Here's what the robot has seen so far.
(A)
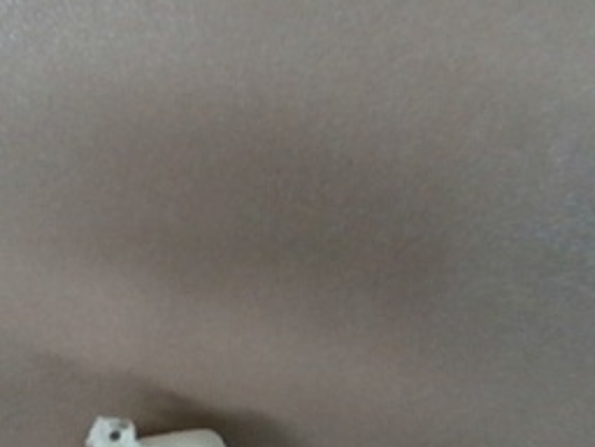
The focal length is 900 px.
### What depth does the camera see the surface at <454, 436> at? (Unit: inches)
6.4 inches

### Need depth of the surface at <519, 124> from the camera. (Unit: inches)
6.1 inches

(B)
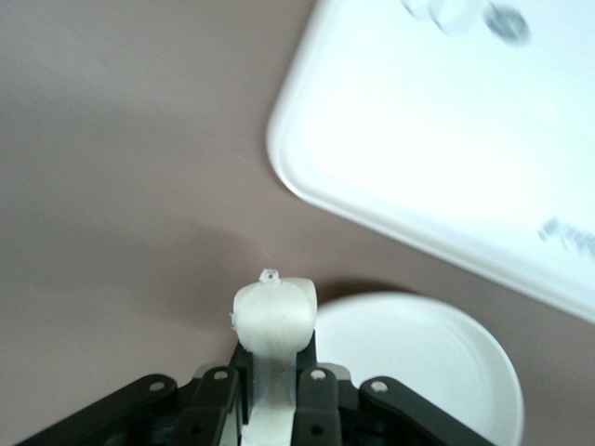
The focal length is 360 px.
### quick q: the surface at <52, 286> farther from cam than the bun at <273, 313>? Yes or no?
yes

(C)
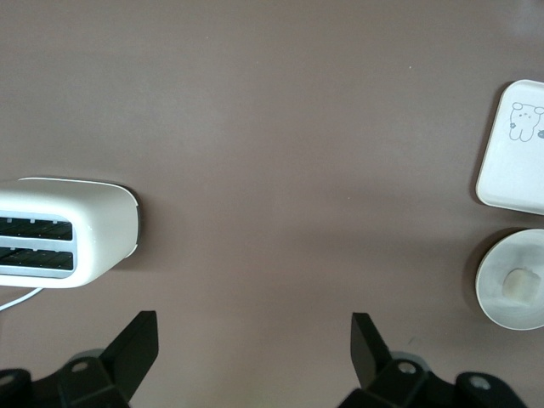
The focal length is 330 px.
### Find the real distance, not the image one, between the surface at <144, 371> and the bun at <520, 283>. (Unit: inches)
27.7 inches

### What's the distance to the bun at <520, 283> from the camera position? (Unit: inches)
24.0 inches

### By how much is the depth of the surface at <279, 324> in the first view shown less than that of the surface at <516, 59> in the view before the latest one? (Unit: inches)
2.1 inches

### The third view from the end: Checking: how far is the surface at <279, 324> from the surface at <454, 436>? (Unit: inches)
1.5 inches

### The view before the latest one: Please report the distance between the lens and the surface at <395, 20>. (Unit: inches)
7.8 inches

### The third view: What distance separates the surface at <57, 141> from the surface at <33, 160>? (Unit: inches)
2.1 inches

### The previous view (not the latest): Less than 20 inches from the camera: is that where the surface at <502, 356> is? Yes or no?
yes

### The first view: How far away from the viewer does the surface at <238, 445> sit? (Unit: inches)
6.3 inches

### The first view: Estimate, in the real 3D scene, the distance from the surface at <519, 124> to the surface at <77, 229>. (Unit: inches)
3.0 inches

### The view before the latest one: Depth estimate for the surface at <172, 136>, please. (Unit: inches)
8.1 inches

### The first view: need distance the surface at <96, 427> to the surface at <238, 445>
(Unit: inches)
1.1 inches

